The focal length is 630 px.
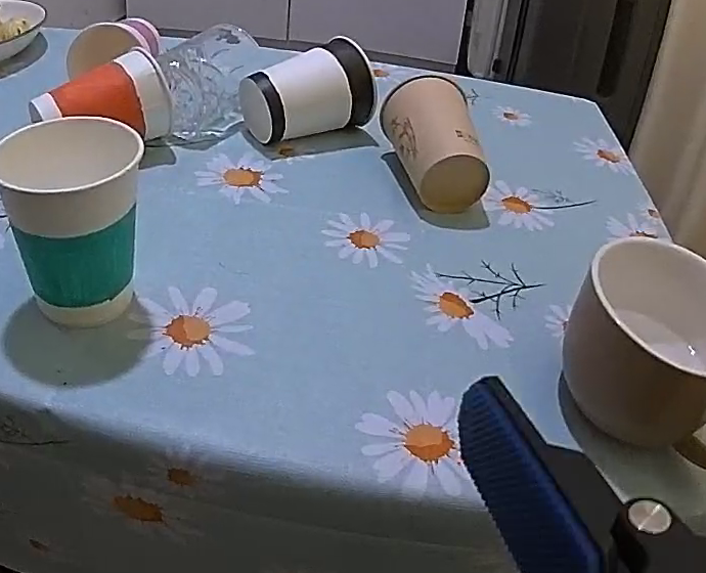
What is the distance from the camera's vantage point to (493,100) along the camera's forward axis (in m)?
0.607

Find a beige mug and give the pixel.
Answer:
(663, 345)

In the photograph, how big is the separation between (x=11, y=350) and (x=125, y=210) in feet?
0.315

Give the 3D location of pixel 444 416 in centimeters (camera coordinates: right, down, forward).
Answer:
(4.5, 6.3, 29.7)

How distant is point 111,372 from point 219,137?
0.825 feet

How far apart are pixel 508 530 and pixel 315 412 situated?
196 millimetres

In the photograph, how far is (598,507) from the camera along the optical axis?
0.083 metres

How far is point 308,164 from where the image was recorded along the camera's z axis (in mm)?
462

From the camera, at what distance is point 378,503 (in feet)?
0.868

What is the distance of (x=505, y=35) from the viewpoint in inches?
54.49

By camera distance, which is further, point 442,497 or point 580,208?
point 580,208

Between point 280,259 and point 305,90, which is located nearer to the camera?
point 280,259

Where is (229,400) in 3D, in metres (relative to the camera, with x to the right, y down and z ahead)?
(-0.056, 0.054, 0.286)

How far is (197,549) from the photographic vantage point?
0.317m

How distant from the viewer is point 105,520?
1.025ft

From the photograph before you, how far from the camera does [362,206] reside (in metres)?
0.427

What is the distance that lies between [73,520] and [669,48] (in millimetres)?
1286

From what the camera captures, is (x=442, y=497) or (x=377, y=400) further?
(x=377, y=400)
